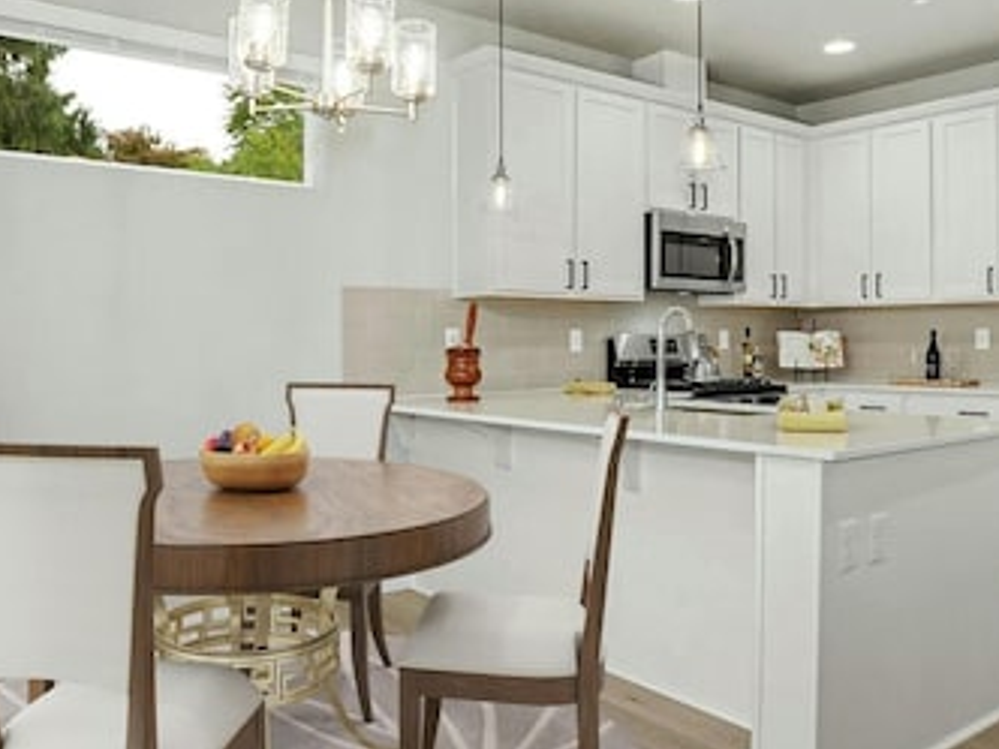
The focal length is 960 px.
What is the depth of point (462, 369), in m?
4.273
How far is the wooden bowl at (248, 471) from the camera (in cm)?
218.8
